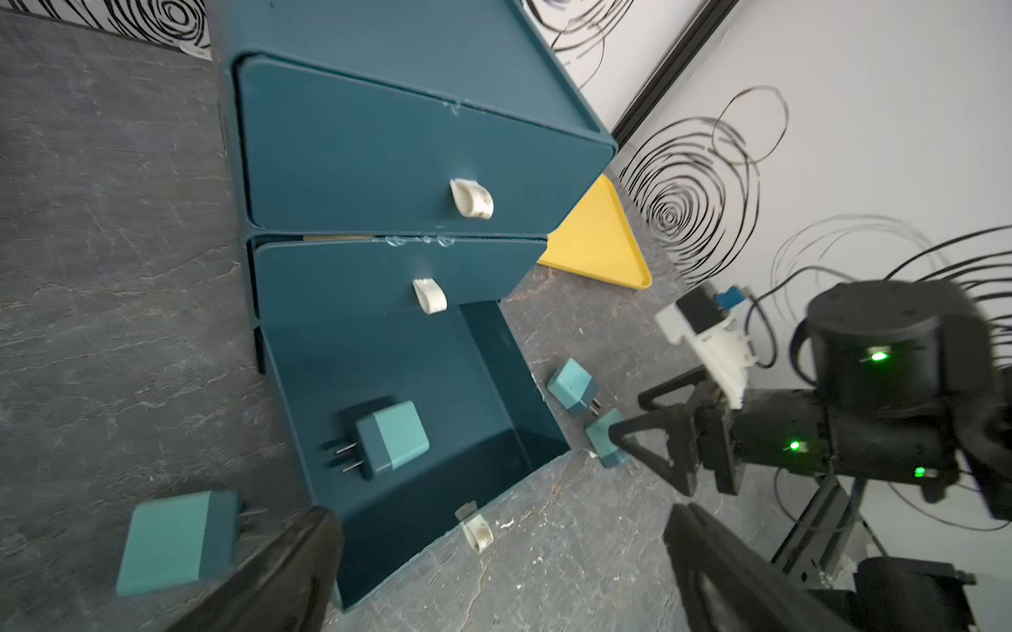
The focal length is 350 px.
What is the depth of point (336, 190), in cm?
15.3
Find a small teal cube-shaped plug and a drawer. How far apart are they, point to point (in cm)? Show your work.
Small teal cube-shaped plug: at (184, 530), depth ≈ 19.1 cm
Drawer: at (328, 279), depth ≈ 19.5 cm
Offset across the image ≈ 14.8 cm
Depth offset = 19.5 - 19.1 = 0.4 cm
Straight-line distance = √(offset across the image² + depth offset²) = √(14.8² + 0.4²) = 14.8 cm
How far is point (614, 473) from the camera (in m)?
0.378
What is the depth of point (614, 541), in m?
0.338
